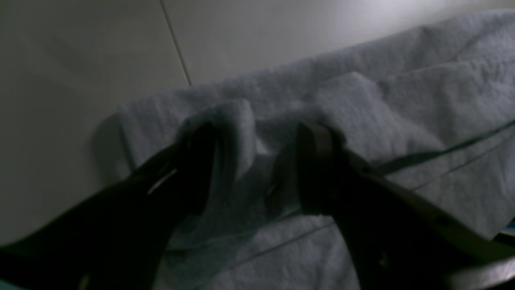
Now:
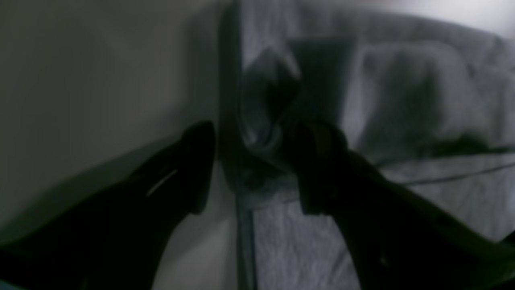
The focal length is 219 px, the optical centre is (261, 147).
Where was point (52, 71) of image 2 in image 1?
out of view
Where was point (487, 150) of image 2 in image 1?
[436, 151]
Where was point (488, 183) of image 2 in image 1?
[452, 183]
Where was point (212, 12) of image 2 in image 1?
[106, 126]
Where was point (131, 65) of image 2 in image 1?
[47, 199]
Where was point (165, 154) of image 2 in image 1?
on the gripper
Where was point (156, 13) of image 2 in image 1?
[56, 146]
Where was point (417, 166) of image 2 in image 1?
hidden
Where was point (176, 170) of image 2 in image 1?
on the gripper
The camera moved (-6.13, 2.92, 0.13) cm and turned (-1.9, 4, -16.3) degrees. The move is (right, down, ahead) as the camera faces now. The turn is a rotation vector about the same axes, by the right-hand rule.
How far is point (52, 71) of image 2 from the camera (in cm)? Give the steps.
In image 1: out of view, so can't triangulate
Estimated depth ~ 9.6 cm
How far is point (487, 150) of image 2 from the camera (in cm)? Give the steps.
In image 1: (436, 151)
Lens distortion: small
With the camera's turn undone = (436, 151) rotated by (1.9, -4, 16.3) degrees = (405, 188)
Disparity in x = 405 - 487 = -82 px
Pixels from centre = 405 - 261 = 144 px
Depth = (focal length * move right - pixels from centre * move ahead) / disparity = (219 * (-6.13) - 144 * 0.13) / (-82) = (-1342.47 - 18.72) / (-82) = -1361.19 / (-82) = 16.6 cm
